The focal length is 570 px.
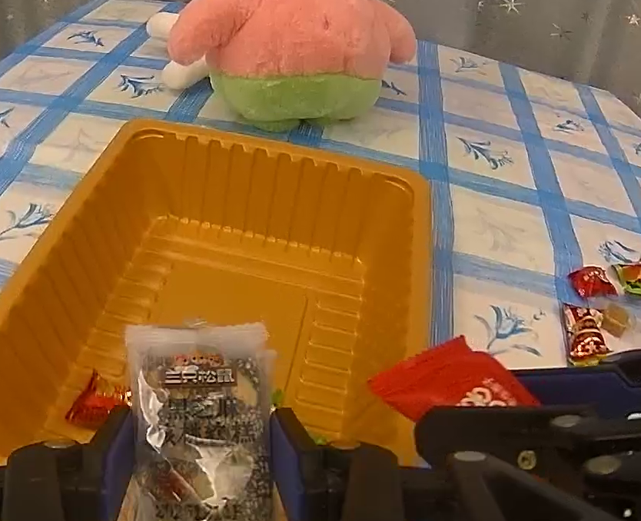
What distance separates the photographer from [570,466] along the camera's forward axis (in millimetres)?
117

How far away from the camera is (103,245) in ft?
1.09

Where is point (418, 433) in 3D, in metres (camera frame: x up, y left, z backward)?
(-0.049, -0.029, -0.158)

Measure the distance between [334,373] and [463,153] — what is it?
11.33 inches

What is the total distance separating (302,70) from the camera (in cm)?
43.6

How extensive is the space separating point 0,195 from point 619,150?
0.64m

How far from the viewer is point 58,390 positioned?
285 millimetres

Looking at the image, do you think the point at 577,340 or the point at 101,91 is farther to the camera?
the point at 101,91

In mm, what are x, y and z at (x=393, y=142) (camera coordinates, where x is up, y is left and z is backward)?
(107, -69, -518)

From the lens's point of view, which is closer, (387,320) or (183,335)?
(183,335)

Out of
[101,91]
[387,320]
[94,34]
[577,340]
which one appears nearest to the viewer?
[387,320]

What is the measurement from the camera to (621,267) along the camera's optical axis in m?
0.42

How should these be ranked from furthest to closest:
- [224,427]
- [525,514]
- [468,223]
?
[468,223]
[224,427]
[525,514]

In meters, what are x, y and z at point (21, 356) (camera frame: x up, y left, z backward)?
(-0.048, 0.147, -0.254)

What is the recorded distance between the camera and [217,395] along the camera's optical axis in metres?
0.15

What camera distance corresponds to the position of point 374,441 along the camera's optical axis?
0.837ft

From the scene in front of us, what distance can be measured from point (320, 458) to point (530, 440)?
5.9cm

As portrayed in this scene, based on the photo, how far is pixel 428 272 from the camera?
312mm

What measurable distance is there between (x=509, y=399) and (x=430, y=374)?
2.6 cm

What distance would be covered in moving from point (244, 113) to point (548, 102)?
405 mm

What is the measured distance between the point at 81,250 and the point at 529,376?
0.810ft

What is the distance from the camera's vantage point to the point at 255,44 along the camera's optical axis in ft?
1.39
